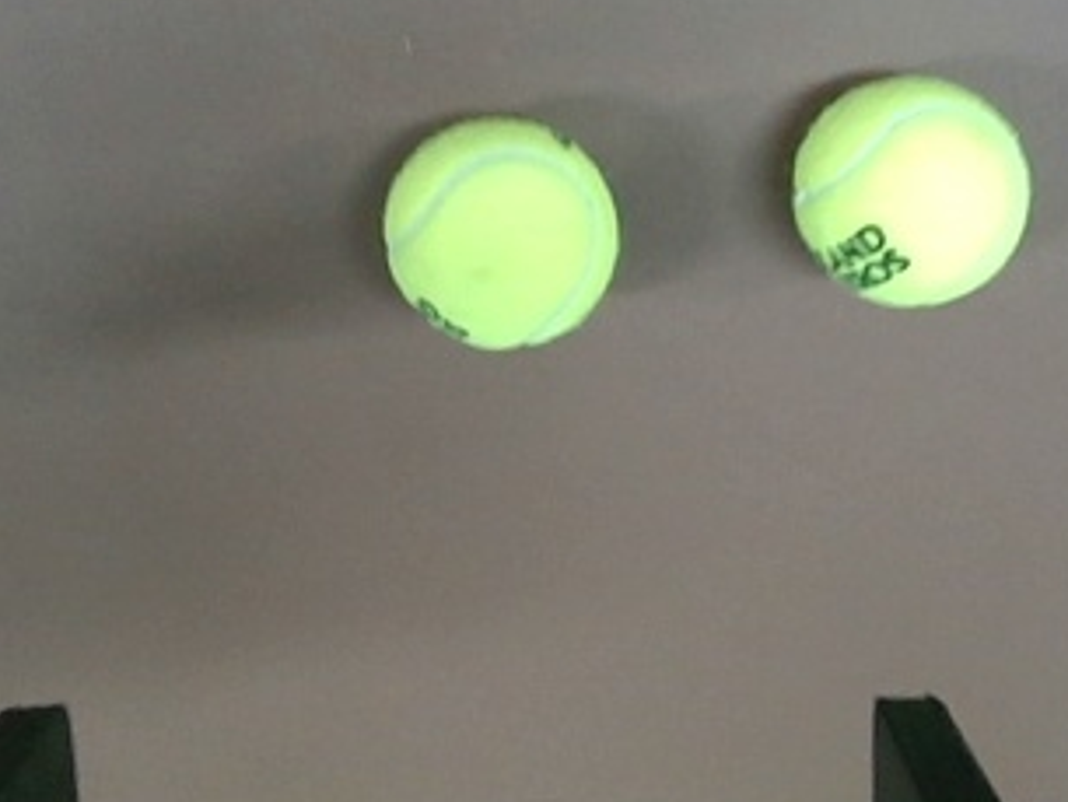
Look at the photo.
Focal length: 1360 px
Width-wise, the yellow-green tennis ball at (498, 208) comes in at 6.5cm.
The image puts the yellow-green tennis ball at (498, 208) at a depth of 37.1cm.
